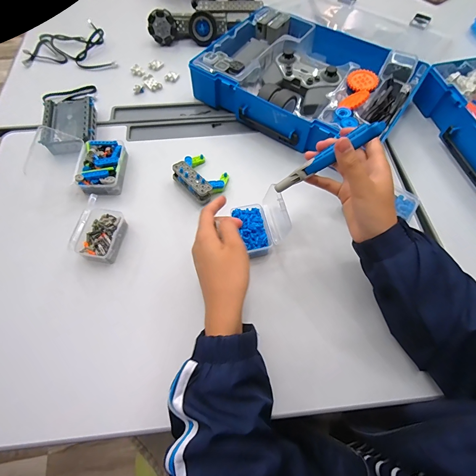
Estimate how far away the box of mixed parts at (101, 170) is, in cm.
47.9
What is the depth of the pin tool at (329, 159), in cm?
33.7
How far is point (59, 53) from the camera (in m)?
0.64
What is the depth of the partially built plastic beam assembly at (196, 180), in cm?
48.0
